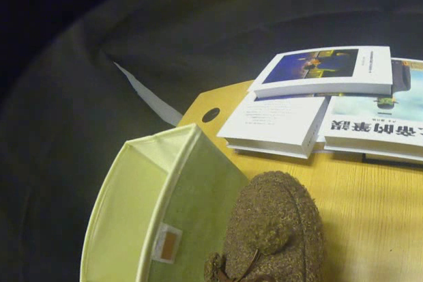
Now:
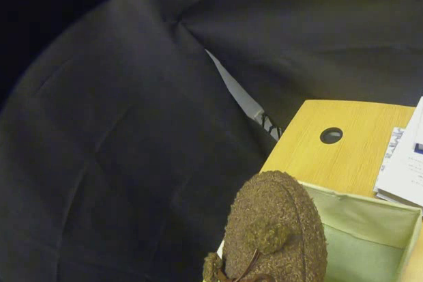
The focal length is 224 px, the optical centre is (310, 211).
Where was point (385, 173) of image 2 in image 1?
[225, 124]
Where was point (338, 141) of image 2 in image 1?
[214, 118]
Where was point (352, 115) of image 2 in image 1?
[230, 95]
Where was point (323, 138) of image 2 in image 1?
[204, 118]
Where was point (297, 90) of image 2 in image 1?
[191, 86]
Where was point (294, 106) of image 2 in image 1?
[190, 100]
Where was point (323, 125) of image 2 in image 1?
[207, 109]
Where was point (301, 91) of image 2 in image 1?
[194, 87]
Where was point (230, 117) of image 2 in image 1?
[142, 121]
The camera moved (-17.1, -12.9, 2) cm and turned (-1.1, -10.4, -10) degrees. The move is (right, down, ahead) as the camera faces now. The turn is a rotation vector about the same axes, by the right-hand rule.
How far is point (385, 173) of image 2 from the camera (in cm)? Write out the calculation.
In image 1: (225, 124)
Lens distortion: too large to triangulate
Depth: about 33.8 cm
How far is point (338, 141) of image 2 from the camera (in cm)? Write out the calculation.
In image 1: (214, 118)
Lens distortion: too large to triangulate
Depth: about 51.0 cm
